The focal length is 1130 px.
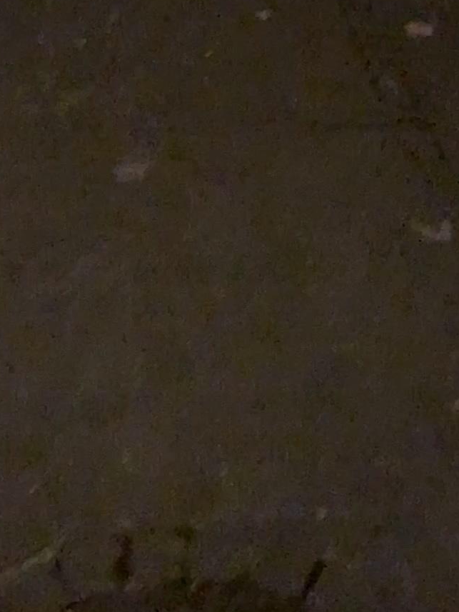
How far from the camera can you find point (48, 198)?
271 cm

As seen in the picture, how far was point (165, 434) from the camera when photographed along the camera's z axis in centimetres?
209

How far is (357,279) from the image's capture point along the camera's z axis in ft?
8.51

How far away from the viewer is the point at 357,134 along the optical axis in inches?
127

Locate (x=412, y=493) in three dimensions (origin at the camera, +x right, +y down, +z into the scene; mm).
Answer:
(321, 326, 2045)

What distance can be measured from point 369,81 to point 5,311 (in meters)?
1.68

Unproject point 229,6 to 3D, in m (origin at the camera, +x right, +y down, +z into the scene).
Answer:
(0.00, -1.05, 3.89)

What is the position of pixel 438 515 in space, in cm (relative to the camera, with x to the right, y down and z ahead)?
(36, 36, 201)

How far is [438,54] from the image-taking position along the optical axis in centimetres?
379

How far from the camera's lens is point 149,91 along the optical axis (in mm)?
3259

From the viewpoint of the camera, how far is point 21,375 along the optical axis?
2169mm

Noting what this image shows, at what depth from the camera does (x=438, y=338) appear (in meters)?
2.45

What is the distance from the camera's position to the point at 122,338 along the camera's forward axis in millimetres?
2304
